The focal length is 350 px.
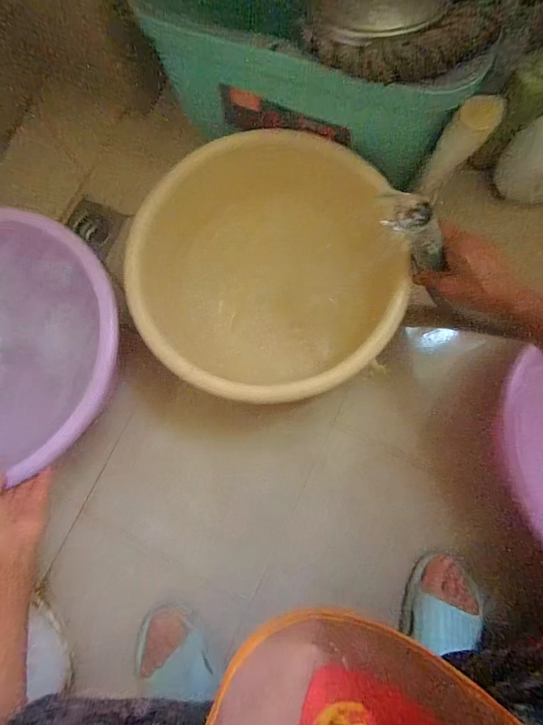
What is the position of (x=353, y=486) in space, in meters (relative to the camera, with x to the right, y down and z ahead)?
(0.132, 0.200, 0.573)

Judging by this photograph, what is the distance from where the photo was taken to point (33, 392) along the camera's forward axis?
0.500m

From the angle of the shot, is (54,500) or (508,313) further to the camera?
(54,500)

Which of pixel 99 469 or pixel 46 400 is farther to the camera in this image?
pixel 99 469

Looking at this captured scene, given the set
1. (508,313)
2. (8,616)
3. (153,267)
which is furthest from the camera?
(153,267)

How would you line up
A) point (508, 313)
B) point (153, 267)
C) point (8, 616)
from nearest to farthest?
point (8, 616)
point (508, 313)
point (153, 267)

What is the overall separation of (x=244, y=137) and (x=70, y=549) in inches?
27.04

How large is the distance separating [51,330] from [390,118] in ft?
1.819

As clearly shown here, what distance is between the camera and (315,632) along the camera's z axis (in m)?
0.276

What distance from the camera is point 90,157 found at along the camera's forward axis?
2.218ft

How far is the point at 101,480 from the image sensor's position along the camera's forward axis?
577 millimetres

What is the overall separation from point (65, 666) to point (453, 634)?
542mm

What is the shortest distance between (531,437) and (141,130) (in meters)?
0.896

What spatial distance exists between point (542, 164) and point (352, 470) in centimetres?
55.9

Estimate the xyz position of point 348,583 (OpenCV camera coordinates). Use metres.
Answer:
(0.114, 0.328, 0.526)

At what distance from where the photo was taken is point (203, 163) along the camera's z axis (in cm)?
53.3

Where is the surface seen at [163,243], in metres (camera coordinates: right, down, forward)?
(-0.170, -0.188, 0.559)

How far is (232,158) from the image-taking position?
1.763ft

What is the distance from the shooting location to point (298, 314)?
1.892ft

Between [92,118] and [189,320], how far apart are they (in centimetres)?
44.2

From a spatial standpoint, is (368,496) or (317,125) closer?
(317,125)

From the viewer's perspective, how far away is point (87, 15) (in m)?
0.572

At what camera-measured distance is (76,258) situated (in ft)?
1.637
